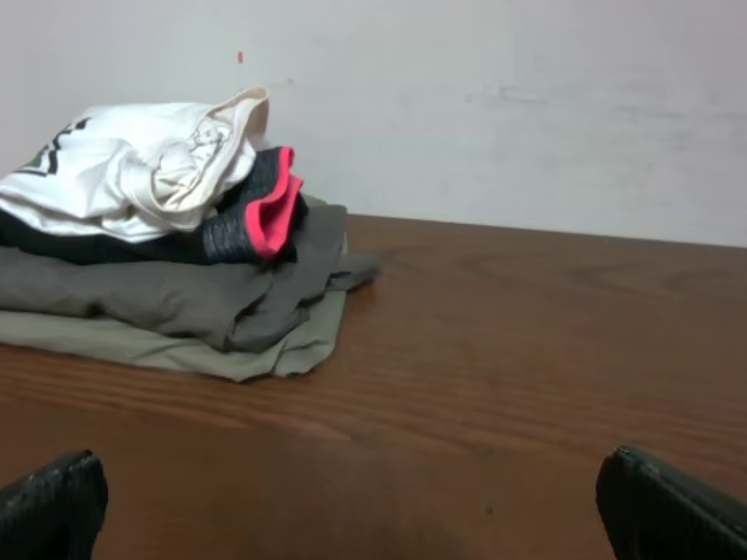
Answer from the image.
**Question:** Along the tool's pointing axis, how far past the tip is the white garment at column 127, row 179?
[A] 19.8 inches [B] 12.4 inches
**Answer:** [B]

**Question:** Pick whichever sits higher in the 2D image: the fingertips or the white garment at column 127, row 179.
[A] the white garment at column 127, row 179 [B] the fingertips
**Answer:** [A]

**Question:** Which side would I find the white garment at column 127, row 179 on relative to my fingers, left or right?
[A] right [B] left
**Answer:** [B]

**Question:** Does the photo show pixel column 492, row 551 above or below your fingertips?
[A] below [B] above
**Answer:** [A]

